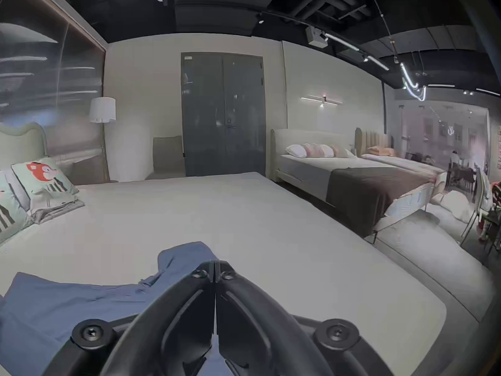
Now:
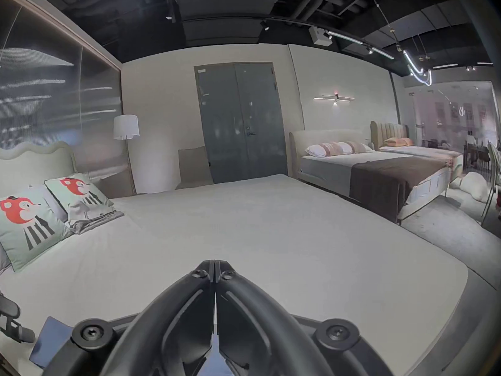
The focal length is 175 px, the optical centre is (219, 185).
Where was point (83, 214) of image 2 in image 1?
[45, 203]
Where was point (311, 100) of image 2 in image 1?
[298, 99]
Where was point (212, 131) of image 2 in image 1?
[191, 121]
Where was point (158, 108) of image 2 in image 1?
[139, 93]
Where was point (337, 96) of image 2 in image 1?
[325, 99]
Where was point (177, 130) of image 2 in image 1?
[156, 117]
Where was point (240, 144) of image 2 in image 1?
[219, 136]
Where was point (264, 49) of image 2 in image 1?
[256, 43]
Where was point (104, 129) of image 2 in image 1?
[81, 111]
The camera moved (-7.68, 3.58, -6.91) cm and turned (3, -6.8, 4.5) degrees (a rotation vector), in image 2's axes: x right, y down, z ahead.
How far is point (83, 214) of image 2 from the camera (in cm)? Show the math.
Same point in image 1: (45, 203)
Lens distortion: too large to triangulate
Depth by eye ≈ 85.7 cm
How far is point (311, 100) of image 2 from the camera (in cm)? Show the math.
Same point in image 1: (298, 99)
Lens distortion: too large to triangulate
Depth by eye ≈ 283.1 cm
